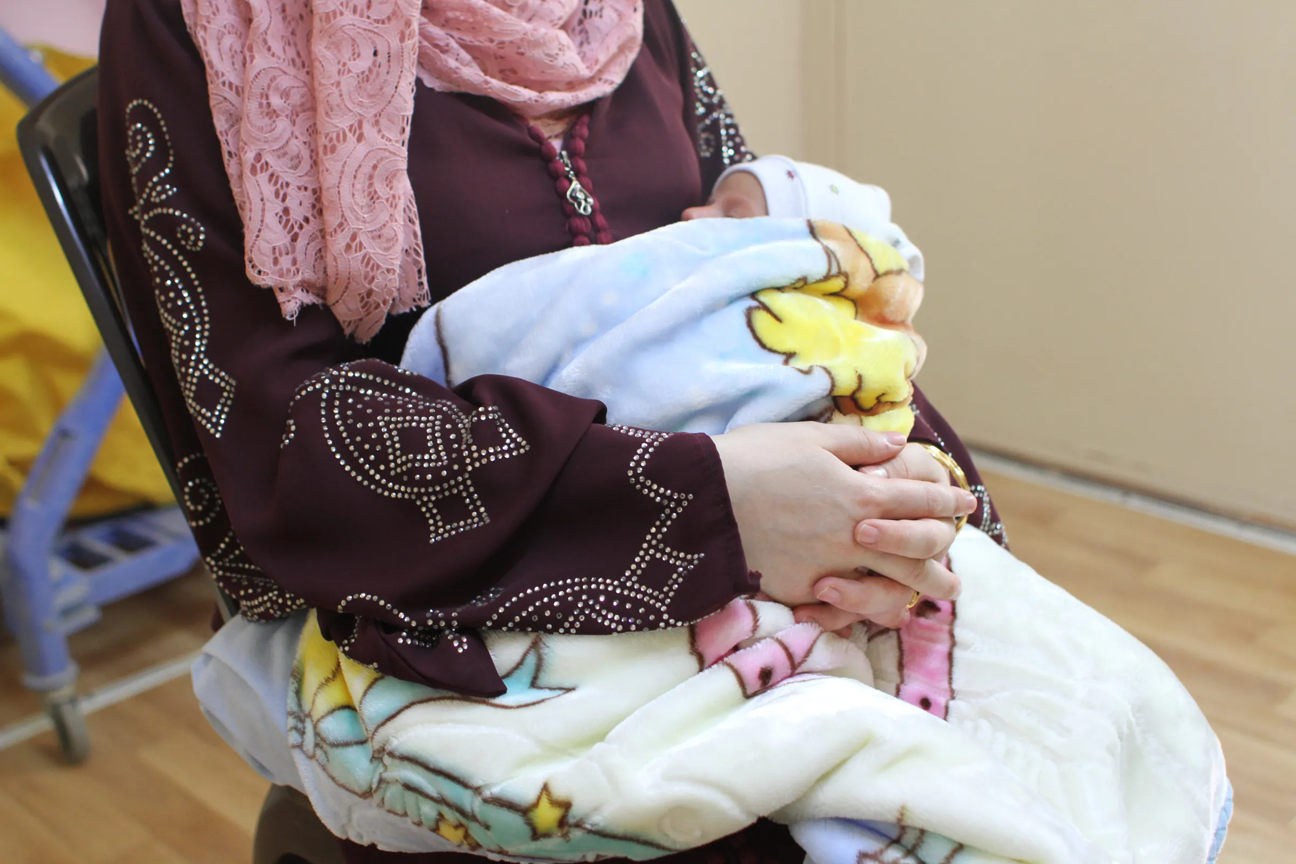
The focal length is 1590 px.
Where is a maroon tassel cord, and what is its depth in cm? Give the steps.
Position in the image: (574, 184)
Edges: (533, 123), (593, 241)
Span in pixels = √((593 - 533)² + (241 - 123)²) = 132 px
Actual span ≈ 9.1 cm
Depth = focal length · actual span / span in pixels = 1590 · 9.1 / 132 = 109.6 cm
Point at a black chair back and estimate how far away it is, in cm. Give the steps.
Position in the image: (85, 242)
Edges: (49, 95), (224, 615)
Span in pixels = √((224 - 49)² + (615 - 95)²) = 549 px
Actual span ≈ 34.6 cm
Depth = focal length · actual span / span in pixels = 1590 · 34.6 / 549 = 100.2 cm
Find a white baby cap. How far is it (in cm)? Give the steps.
Position in the image: (830, 200)
Edges: (731, 166), (920, 254)
Span in pixels = √((920 - 731)² + (254 - 166)²) = 208 px
Actual span ≈ 14.9 cm
Depth = focal length · actual span / span in pixels = 1590 · 14.9 / 208 = 113.9 cm
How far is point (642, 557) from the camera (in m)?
0.944
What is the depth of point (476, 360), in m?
1.011
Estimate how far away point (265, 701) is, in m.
0.998
